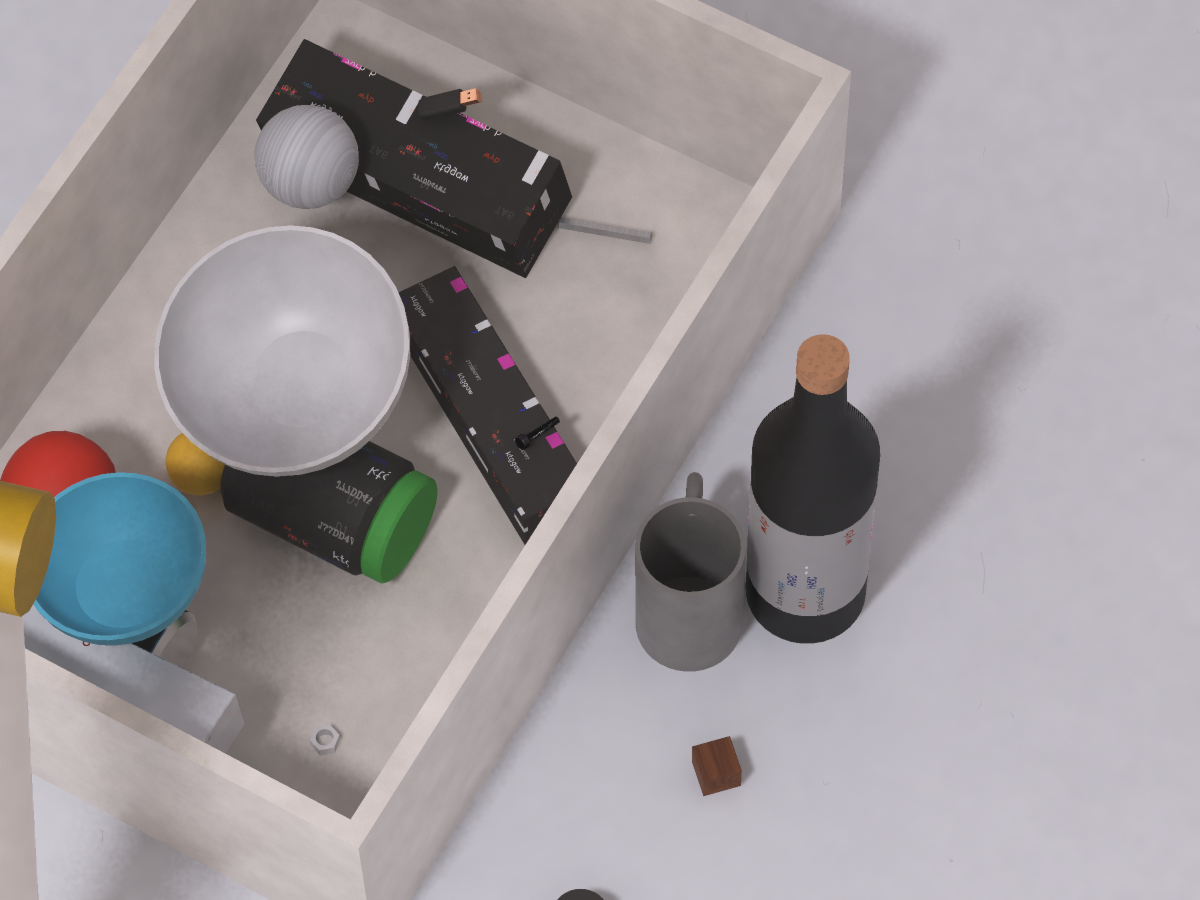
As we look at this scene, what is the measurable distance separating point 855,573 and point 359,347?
339mm

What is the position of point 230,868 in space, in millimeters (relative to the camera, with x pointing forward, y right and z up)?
(2575, -224, -254)

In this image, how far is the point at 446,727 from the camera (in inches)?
97.48

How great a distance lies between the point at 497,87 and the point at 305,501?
1.221 ft

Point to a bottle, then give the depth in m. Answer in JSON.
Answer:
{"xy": [812, 503], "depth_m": 2.496}

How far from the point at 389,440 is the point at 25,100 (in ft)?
1.189

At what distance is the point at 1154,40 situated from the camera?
9.415 ft

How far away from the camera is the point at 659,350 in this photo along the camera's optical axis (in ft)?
8.422

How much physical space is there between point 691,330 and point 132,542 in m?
0.363

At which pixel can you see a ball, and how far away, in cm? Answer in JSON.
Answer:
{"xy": [306, 156], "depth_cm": 269.3}

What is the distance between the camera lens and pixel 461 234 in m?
2.765

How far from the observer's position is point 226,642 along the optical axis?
2664 mm

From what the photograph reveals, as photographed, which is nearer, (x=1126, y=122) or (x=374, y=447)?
(x=374, y=447)

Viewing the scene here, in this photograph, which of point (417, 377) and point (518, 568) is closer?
point (518, 568)

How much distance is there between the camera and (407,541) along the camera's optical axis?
2.659m

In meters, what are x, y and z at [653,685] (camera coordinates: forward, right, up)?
(2.650, 0.033, -0.147)

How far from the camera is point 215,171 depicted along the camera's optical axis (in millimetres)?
2825

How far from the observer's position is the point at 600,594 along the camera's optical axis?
8.786 ft
